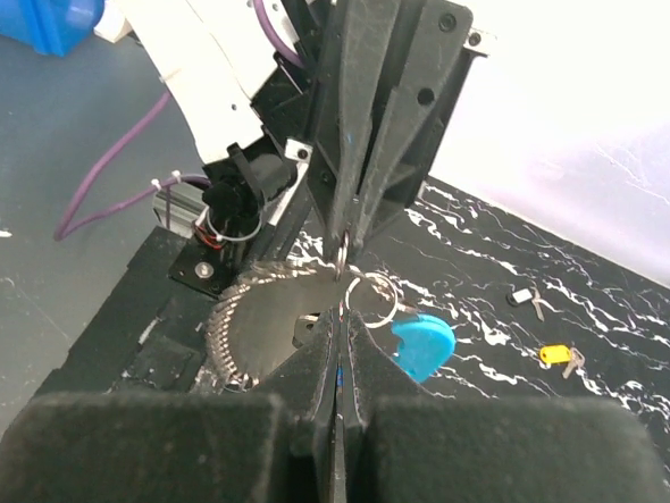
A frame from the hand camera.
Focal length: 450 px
Question: How much is the distance from the spot at (507,27) to the spot at (5,397) in mm? Digits only.
Answer: 688

Question: is the spot at (177,343) behind the spot at (507,27) depth-wise
(Y/N)
Answer: N

Question: Let me know the depth of the spot at (494,86). In mm, please. Digits only.
Answer: 631

Question: Could you estimate how far the spot at (566,150) is from the camera in mm? Digits only.
Answer: 667

